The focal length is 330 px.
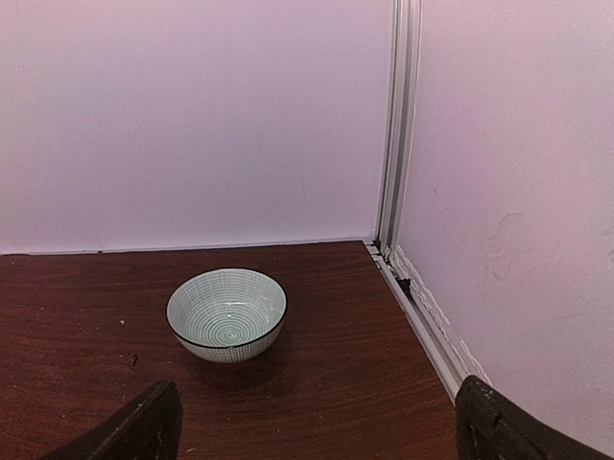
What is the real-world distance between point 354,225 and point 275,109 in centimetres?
22.6

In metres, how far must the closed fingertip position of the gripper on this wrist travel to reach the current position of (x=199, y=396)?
0.209

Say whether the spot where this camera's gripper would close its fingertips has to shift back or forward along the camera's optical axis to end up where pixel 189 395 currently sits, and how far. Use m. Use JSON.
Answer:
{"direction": "forward", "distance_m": 0.157}

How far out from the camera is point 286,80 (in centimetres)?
42.0

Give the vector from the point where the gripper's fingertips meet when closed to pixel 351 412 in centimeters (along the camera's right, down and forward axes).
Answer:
(3.2, 10.1, 15.1)

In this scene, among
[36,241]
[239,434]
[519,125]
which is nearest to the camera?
[239,434]

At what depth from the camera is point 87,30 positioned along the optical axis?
332 millimetres

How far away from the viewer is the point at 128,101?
39.1 centimetres

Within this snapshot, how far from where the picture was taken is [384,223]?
524mm

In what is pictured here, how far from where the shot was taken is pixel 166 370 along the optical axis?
271mm

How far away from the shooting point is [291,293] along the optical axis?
389mm

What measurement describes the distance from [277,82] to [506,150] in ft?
1.005

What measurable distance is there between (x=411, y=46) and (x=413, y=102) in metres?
0.083

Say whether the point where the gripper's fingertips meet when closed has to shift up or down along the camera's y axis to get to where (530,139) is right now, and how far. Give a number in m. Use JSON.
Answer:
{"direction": "up", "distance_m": 0.132}

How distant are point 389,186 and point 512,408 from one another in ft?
1.482

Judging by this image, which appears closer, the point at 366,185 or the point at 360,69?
the point at 360,69

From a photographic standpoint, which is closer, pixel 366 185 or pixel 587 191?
pixel 587 191

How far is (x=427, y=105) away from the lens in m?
0.401

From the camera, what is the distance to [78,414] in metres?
0.206

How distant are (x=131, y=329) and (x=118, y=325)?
0.81 inches

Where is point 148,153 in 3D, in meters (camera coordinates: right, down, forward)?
(-0.240, -0.109, 0.430)

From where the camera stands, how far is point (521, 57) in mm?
222

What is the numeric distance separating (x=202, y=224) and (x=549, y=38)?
0.501 m

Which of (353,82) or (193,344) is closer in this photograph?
(193,344)

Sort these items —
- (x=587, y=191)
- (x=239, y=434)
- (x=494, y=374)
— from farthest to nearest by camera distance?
(x=494, y=374)
(x=239, y=434)
(x=587, y=191)

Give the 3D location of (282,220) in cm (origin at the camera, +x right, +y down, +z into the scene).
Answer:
(-4.6, -1.1, 51.2)

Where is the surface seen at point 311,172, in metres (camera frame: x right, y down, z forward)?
(-0.001, -0.084, 0.484)
